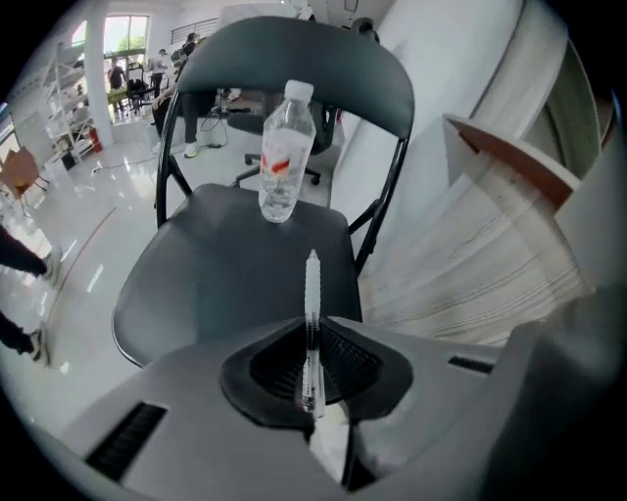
In the comparison between the bottle at (282, 158) and the spot at pixel (269, 241), the closer to the camera is the bottle at (282, 158).
In the comparison between the spot at pixel (317, 319) and the spot at pixel (335, 286), the closer to the camera is the spot at pixel (317, 319).
In the comparison between the spot at pixel (199, 130) and the spot at pixel (443, 219), the closer to the camera is the spot at pixel (443, 219).
In the comparison between the spot at pixel (270, 227) and the spot at pixel (330, 302), the closer to the camera is the spot at pixel (330, 302).
A straight line from the bottle at (282, 158) to the spot at pixel (269, 241) would be 141 millimetres long.
